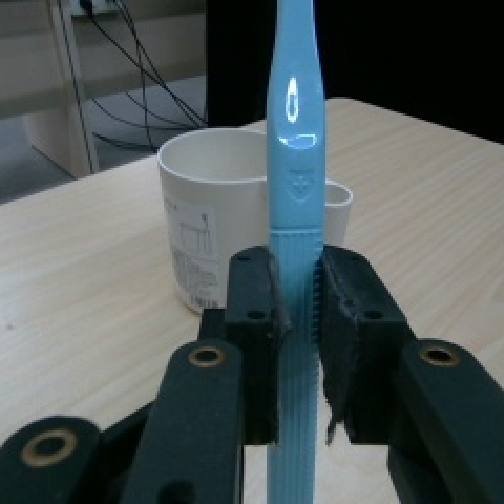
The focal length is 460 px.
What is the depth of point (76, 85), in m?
1.517
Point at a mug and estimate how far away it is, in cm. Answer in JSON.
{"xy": [217, 215], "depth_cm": 23.1}
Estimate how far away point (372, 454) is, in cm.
21.3
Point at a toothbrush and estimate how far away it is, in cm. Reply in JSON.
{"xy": [295, 211], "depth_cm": 9.6}
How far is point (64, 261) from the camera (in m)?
0.323
